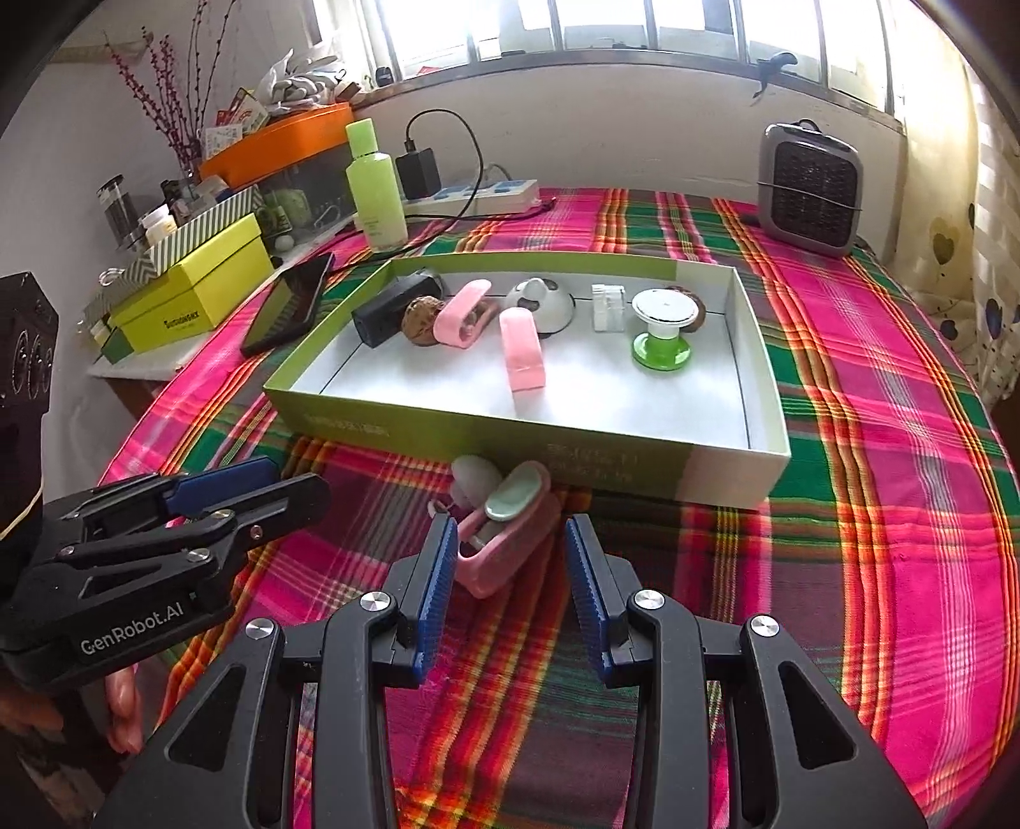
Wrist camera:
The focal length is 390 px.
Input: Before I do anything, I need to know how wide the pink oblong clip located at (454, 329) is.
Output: 0.027 m
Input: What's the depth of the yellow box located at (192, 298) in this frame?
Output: 0.331 m
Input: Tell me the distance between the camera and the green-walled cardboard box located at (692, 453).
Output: 0.120 m
